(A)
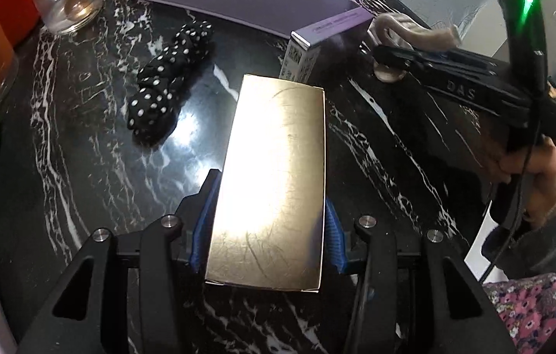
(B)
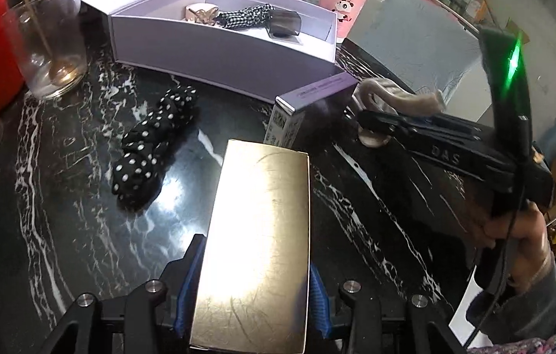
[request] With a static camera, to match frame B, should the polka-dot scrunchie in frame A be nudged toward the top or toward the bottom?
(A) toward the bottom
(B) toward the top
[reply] A
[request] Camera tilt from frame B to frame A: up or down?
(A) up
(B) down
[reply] B
